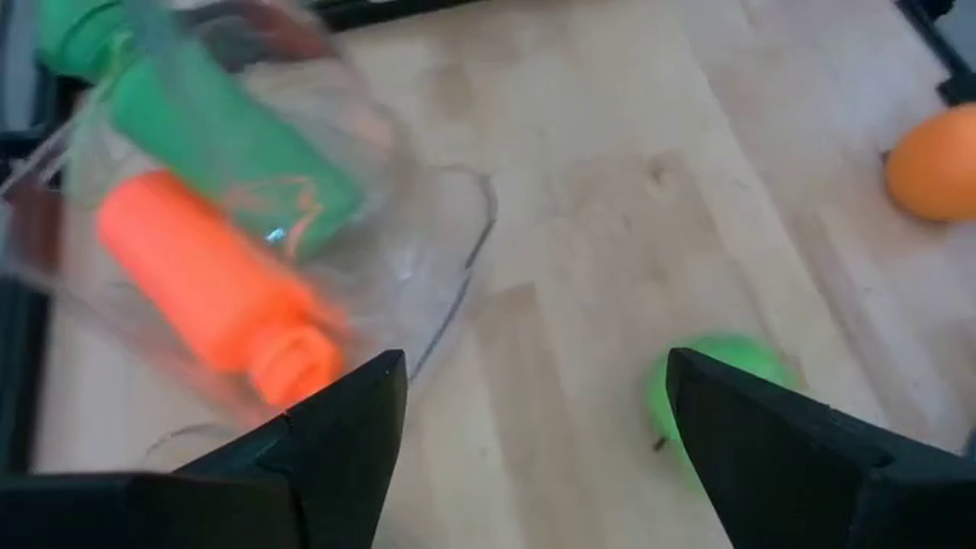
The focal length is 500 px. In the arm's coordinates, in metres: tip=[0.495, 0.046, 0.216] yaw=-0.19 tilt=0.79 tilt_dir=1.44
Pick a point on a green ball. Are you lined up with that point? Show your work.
Green ball: at (737, 349)
Where the gripper would land if it went straight down: (532, 460)
Gap right in the picture: about 0.107 m
Gap up in the picture: about 0.046 m
Picture right, in the arm's axes = (cos(yaw), sin(yaw)) = (cos(-0.19), sin(-0.19)) = (0.982, -0.189)
Picture up, in the arm's axes = (-sin(yaw), cos(yaw)) = (0.189, 0.982)
Move = gap right * picture right + gap up * picture up = 0.107 * (0.982, -0.189) + 0.046 * (0.189, 0.982) = (0.114, 0.025) m
Goal = tip + move = (0.495, 0.046) + (0.114, 0.025) = (0.609, 0.071) m
Length of the move = sqrt(0.114^2 + 0.025^2) = 0.117 m
Lined up (within 0.02 m)? 0.117 >= 0.02, so no
